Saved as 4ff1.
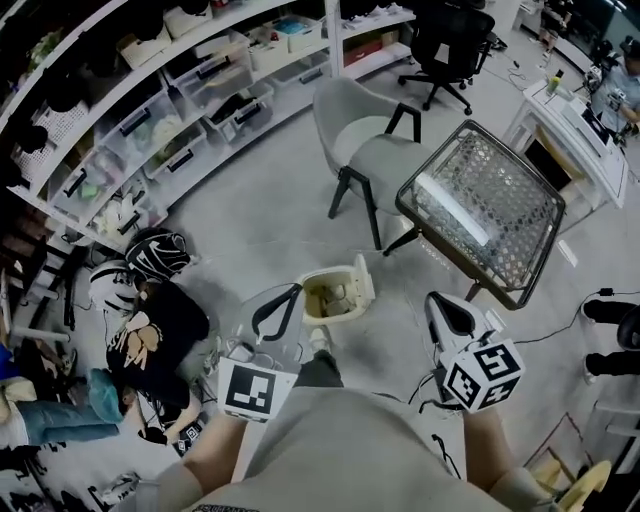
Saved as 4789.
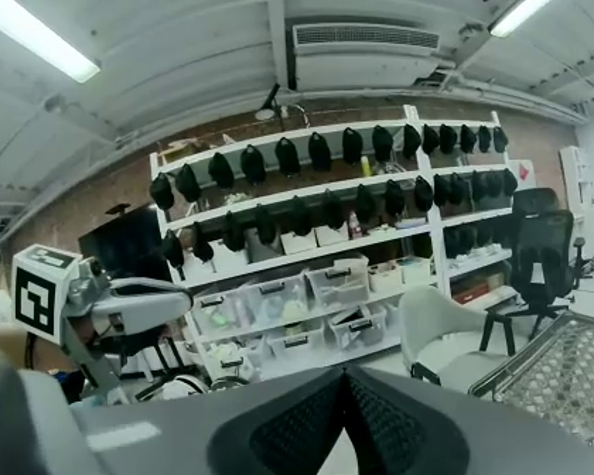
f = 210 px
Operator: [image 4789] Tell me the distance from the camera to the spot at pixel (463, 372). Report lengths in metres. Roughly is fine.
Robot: 0.6
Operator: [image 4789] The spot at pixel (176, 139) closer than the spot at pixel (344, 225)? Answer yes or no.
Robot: No.
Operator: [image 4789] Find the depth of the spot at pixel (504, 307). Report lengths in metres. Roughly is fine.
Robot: 1.4
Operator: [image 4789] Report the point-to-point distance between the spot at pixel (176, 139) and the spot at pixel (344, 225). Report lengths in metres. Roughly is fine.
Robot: 2.0
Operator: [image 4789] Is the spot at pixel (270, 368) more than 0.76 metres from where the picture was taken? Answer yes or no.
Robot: Yes.
